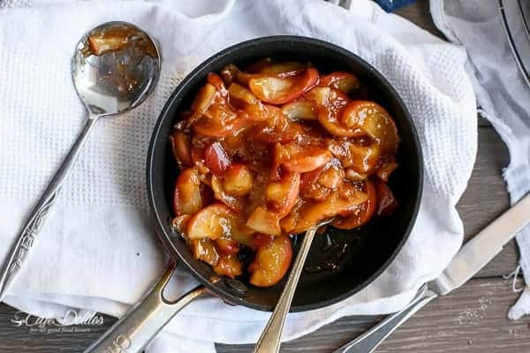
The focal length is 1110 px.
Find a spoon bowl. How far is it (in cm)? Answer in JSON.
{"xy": [115, 68], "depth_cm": 83.6}
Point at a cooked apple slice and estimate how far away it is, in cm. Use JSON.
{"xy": [322, 209], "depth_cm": 78.1}
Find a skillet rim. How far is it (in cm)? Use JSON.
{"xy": [162, 138], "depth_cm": 79.4}
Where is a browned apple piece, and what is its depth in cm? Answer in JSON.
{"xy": [214, 222], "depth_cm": 78.7}
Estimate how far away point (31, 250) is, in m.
0.826
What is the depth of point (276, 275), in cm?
79.8
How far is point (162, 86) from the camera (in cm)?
83.8
